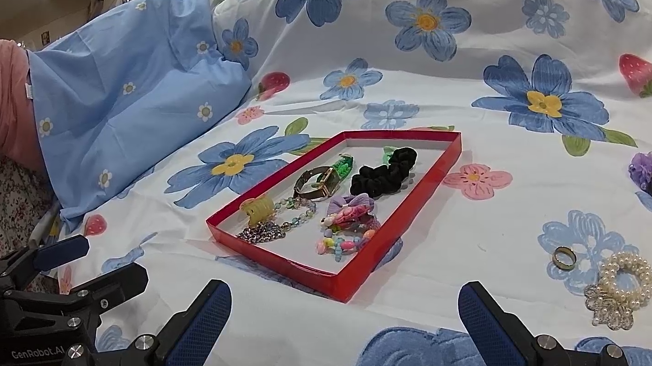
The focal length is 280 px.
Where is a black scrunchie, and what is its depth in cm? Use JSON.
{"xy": [381, 179], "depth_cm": 32.0}
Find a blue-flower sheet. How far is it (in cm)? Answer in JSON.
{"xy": [568, 71], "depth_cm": 40.2}
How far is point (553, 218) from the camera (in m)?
0.22
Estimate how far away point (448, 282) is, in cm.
19.3
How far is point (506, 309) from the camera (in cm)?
15.8
